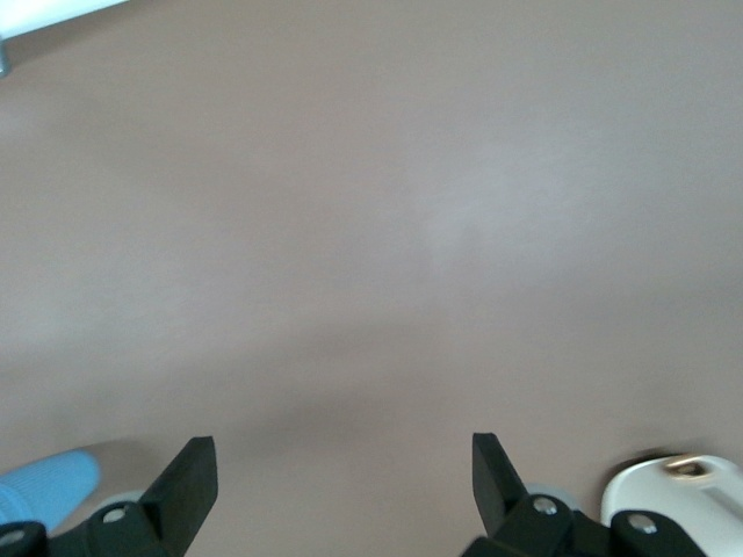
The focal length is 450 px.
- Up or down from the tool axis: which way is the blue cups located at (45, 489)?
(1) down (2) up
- (1) down
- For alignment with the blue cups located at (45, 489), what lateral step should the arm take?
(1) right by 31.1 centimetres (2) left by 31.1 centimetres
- (2) left by 31.1 centimetres
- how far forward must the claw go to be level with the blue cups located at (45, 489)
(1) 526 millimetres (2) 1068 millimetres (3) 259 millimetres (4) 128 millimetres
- (3) 259 millimetres
